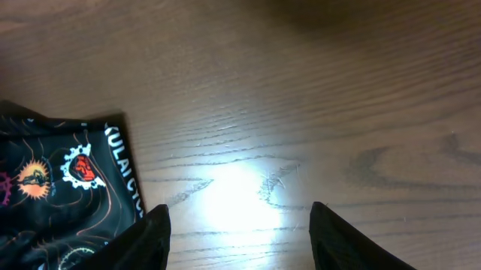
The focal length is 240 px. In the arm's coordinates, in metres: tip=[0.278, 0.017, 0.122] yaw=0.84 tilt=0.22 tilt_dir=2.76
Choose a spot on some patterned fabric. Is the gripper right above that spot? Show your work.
Patterned fabric: pixel (71, 201)
Going straight down, the gripper lands at: (250, 140)
Gap right in the picture ≈ -0.179 m
Gap up in the picture ≈ -0.067 m
Picture right, in the arm's axes = (cos(yaw), sin(yaw)) = (cos(0.84), sin(0.84)) = (0.667, 0.745)
Picture up, in the arm's axes = (-sin(yaw), cos(yaw)) = (-0.745, 0.667)
Move = gap right * picture right + gap up * picture up = -0.179 * (0.667, 0.745) + (-0.067) * (-0.745, 0.667) = (-0.069, -0.178) m
Target = tip + move = (0.278, 0.017) + (-0.069, -0.178) = (0.209, -0.161) m
Distance to move = sqrt((-0.069)^2 + (-0.178)^2) = 0.191 m
Lined up (within 0.02 m)? 0.191 >= 0.02, so no
